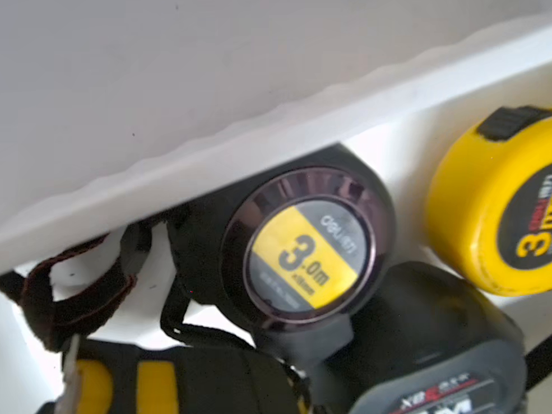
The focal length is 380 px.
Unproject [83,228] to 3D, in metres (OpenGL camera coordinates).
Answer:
(-0.034, -0.004, -0.061)

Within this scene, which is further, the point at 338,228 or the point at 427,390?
the point at 427,390

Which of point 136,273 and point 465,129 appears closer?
point 136,273

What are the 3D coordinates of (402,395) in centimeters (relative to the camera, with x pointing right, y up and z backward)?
(3.6, -5.3, -12.5)

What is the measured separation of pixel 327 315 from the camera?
4.58 inches

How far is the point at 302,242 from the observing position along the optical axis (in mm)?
104

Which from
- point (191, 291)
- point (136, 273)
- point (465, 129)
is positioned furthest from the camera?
point (465, 129)

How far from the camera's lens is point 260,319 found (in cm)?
10.9

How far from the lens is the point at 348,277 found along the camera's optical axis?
11.3 centimetres

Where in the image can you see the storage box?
(182, 153)

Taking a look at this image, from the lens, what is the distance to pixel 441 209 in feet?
0.458

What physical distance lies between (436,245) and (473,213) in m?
0.020

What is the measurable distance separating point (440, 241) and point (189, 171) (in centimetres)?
10.6

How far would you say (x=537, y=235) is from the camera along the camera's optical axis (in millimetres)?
139

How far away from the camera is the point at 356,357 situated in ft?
0.413

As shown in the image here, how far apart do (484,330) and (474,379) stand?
1.6 centimetres

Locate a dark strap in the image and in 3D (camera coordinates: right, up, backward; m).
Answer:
(92, 301), at (-0.065, -0.031, -0.123)

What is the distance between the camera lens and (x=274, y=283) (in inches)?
4.15

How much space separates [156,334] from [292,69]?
0.107 m
